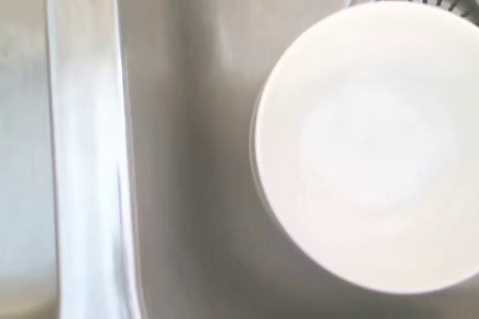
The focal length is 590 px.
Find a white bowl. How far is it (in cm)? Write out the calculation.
Pixel: (398, 148)
Edges: (397, 3), (397, 292)
Size in pixels = 292 − 3 = 289 px
Actual size ≈ 15.5 cm
Depth = focal length × actual size ÷ size in pixels = 590 × 15.5 ÷ 289 = 31.6 cm
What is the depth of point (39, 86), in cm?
43.7
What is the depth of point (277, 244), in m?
0.421
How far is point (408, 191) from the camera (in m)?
0.343
